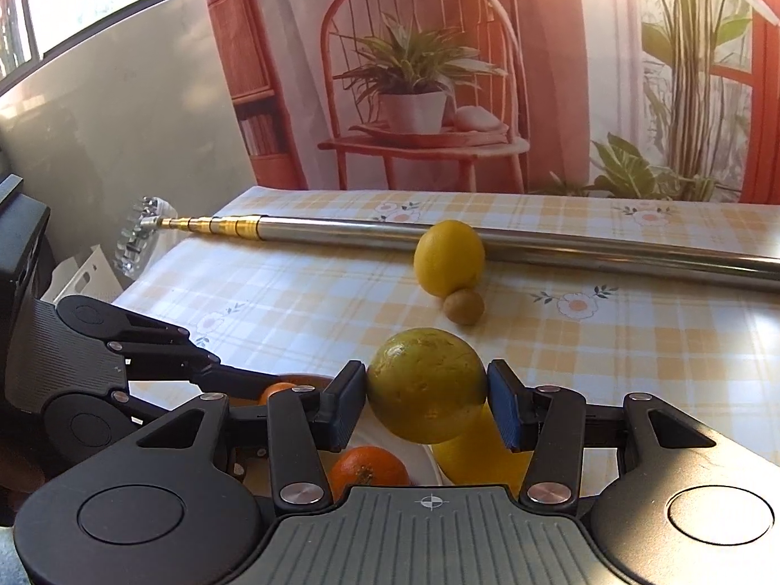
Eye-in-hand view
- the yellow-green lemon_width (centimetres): 4.0
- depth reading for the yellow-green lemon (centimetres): 12.8
